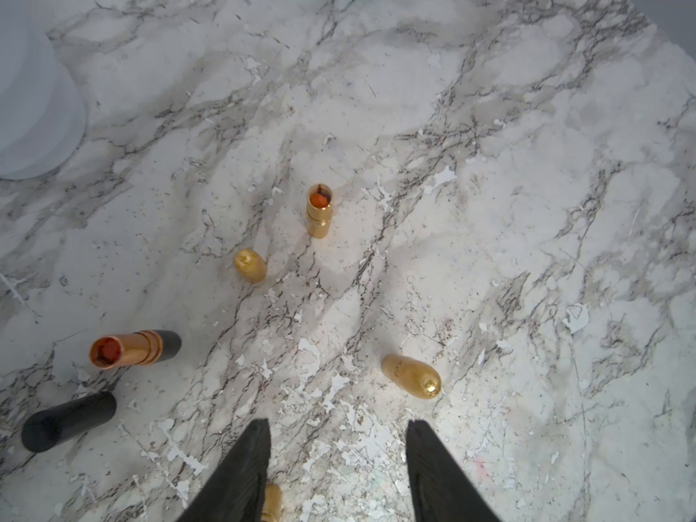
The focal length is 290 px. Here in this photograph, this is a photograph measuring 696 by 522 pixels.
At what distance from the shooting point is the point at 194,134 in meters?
0.233

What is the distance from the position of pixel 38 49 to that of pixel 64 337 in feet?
0.571

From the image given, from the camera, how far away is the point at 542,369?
9.30 inches

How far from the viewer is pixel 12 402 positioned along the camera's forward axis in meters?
0.184

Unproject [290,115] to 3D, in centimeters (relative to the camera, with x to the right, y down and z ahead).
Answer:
(-4.9, -11.5, 24.7)

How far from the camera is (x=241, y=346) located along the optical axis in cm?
20.9

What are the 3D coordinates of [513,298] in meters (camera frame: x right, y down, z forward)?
(0.134, 0.029, 0.244)

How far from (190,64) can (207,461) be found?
29.0 cm

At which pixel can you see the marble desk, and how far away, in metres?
[501,225], 0.255 metres

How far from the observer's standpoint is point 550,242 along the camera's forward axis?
0.847 ft

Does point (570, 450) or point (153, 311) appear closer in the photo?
point (153, 311)

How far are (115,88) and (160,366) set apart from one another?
212mm

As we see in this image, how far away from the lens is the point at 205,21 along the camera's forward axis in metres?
0.253

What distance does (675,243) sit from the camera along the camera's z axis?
275 mm

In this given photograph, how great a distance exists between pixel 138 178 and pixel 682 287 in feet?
1.520

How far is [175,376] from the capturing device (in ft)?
0.654

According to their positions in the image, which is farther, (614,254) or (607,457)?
(614,254)

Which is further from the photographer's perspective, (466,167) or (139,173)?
(466,167)
